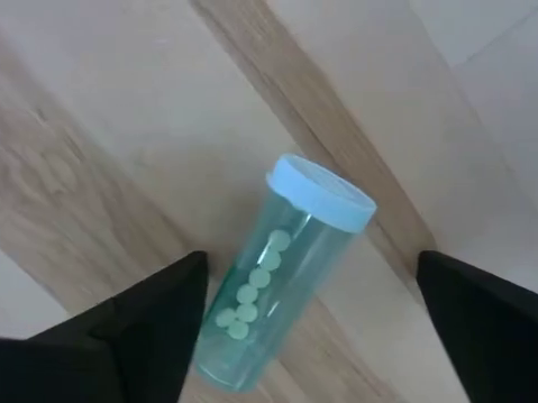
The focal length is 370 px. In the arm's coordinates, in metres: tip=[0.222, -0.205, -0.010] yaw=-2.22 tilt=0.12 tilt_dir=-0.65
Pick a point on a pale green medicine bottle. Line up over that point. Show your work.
Pale green medicine bottle: at (318, 210)
Where the gripper would land: (314, 267)
Gap right in the image ≈ -0.001 m
Gap up in the image ≈ 0.022 m
Image right, in the arm's axes = (cos(yaw), sin(yaw)) = (cos(-2.22), sin(-2.22)) = (-0.605, -0.797)
Image up, in the arm's axes = (-sin(yaw), cos(yaw)) = (0.797, -0.605)
Move = gap right · image right + gap up · image up = -0.001 · (-0.605, -0.797) + 0.022 · (0.797, -0.605) = (0.018, -0.013) m
Goal = tip + move = (0.222, -0.205) + (0.018, -0.013) = (0.240, -0.218) m
Distance to move = √(0.018² + (-0.013)²) = 0.022 m
Lined up before the move (within 0.02 m)? 0.022 ≥ 0.02, so no
